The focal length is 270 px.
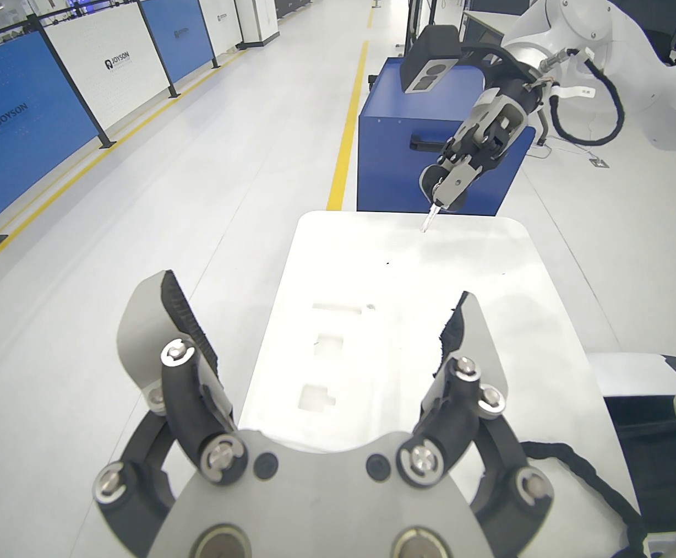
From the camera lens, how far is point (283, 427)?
38.2 centimetres

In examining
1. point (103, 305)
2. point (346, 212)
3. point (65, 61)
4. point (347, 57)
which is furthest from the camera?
point (347, 57)

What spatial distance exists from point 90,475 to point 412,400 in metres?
1.225

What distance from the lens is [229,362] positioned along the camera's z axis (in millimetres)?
1116

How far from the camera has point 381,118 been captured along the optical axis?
2.112ft

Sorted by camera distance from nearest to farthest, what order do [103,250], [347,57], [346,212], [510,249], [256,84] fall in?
[510,249] < [346,212] < [103,250] < [256,84] < [347,57]

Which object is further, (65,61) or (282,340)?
(65,61)

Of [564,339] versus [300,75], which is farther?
[300,75]

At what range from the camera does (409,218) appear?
728 mm

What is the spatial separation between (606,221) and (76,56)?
4.419 meters

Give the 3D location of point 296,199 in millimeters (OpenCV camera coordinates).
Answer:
(-282, -545, 1804)

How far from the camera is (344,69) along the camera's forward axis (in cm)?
356.6

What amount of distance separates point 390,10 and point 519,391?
8.738m

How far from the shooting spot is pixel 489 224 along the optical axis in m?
0.700

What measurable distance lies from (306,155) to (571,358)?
218.0 centimetres

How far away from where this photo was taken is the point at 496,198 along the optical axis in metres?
0.723

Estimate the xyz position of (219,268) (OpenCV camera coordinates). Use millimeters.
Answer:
(-665, -59, 1442)

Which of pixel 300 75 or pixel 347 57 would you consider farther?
pixel 347 57

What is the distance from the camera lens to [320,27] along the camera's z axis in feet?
18.444

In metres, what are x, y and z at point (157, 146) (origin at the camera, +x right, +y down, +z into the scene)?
(-1.767, -1.300, 2.431)

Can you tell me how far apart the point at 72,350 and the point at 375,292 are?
59.59 inches

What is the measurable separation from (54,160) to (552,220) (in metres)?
3.956

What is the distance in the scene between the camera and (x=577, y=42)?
255 mm
